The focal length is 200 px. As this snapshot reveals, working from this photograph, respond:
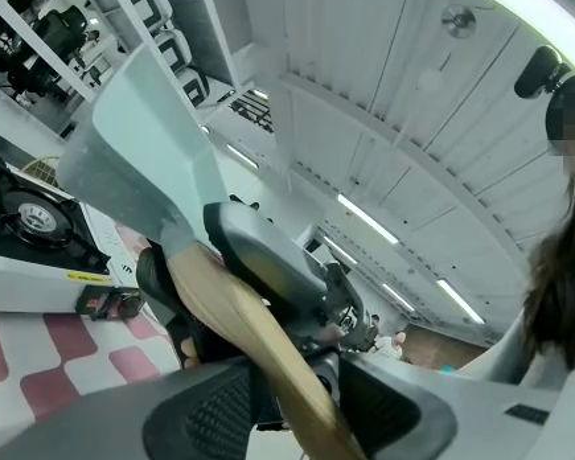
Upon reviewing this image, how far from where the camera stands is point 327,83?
2.052m

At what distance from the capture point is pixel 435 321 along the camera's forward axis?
4069mm

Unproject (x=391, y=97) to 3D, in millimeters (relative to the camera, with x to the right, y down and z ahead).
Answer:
(955, -1296, 1617)

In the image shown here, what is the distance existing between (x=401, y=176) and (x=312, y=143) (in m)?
1.566

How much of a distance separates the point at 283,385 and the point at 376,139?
7.918ft

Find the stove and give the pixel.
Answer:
(13, 231)

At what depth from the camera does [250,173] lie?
504.3cm

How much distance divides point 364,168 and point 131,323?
10.008 ft

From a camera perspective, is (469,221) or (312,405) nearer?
(312,405)

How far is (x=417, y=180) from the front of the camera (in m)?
2.155

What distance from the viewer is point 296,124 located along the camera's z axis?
3122mm

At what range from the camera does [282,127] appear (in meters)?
3.192

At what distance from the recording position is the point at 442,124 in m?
1.425

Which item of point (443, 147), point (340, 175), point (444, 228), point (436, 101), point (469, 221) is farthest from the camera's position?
point (340, 175)

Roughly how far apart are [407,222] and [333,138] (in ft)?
5.720

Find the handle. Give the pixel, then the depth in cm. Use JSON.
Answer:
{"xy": [275, 357], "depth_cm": 7.3}

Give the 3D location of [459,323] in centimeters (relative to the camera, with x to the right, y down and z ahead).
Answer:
(414.1, 212.3, 348.6)

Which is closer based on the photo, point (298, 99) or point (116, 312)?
point (116, 312)

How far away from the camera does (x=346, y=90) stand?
1942 millimetres
